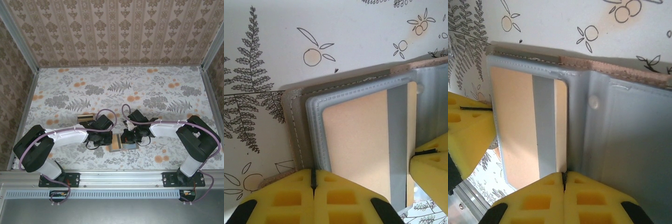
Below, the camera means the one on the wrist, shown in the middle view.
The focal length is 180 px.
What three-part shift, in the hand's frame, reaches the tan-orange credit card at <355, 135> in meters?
right by 0.021; up by 0.022; forward by 0.007

